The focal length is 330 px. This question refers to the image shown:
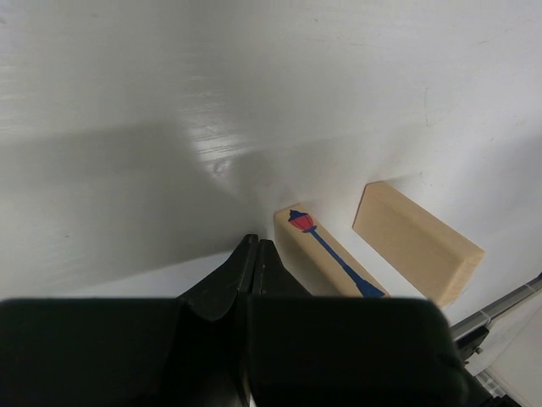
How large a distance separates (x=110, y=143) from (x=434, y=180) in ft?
0.581

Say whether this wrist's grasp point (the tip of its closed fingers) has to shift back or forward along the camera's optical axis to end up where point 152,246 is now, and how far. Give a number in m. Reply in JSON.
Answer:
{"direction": "back", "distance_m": 0.023}

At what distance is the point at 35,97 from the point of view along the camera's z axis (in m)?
0.084

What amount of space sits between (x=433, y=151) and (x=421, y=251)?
0.067 meters

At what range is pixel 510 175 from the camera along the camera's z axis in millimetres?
247

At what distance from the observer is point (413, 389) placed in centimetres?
2.9

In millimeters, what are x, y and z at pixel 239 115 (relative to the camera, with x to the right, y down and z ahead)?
(-11, -31, 115)

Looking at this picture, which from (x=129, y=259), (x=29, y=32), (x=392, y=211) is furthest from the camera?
(x=392, y=211)

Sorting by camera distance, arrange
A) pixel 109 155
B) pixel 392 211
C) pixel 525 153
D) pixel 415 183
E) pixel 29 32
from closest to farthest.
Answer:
pixel 29 32, pixel 109 155, pixel 392 211, pixel 415 183, pixel 525 153

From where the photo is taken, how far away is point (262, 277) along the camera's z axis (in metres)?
0.096

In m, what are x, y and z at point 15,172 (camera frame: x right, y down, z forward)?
(-0.071, -0.009, 0.091)

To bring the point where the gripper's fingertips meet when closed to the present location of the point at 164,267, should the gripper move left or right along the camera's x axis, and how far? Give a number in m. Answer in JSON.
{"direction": "left", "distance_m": 0.037}

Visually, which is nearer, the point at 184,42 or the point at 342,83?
the point at 184,42

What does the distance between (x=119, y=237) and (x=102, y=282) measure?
0.021m

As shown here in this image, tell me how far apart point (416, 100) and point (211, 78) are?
100mm

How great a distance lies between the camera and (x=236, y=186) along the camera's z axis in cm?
13.1

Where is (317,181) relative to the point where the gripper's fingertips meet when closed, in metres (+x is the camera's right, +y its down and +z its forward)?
(0.027, -0.028, 0.002)

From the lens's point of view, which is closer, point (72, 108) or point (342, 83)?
point (72, 108)

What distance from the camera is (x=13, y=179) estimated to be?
0.302 feet

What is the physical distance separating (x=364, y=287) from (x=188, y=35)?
0.324 feet

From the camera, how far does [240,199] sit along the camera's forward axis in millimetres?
135

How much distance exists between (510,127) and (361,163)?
12.3cm

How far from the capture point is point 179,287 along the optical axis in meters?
0.146

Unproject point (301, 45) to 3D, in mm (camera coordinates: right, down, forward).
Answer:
(10, -54, 111)

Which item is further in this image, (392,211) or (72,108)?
(392,211)

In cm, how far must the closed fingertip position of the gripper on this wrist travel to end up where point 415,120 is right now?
9.6

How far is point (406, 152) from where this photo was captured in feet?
0.560
